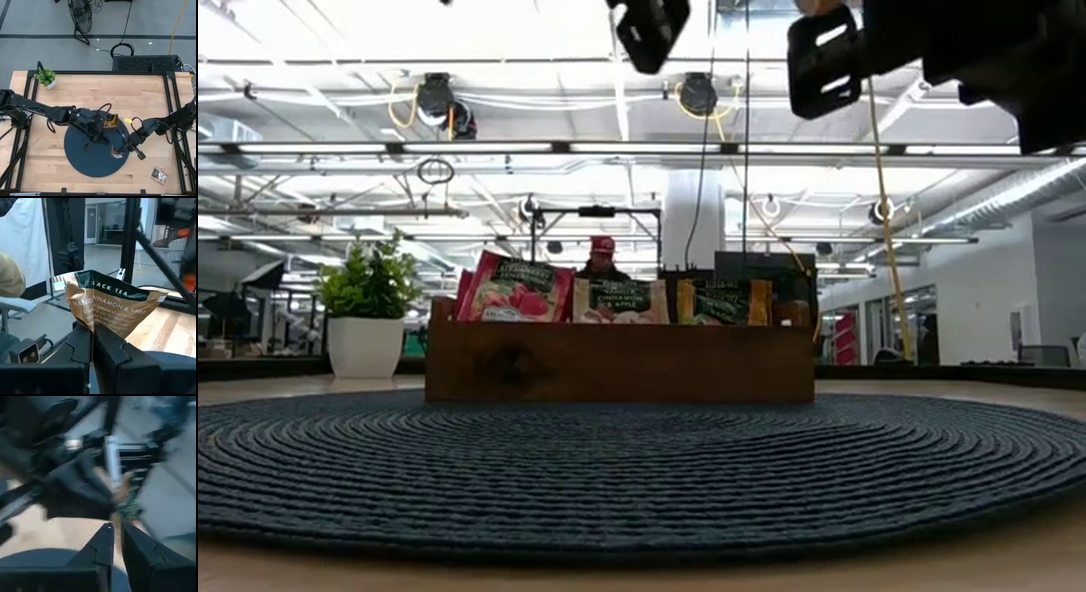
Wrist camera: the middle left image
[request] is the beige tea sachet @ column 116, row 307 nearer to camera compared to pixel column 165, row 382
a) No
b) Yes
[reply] a
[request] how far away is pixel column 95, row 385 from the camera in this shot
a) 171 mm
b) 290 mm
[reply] b
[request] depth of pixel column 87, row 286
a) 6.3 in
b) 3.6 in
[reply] b
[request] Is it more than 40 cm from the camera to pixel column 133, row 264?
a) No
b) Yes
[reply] b
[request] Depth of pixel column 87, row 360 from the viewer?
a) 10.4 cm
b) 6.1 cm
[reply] b
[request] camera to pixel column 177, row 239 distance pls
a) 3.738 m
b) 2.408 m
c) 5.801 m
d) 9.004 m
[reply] b
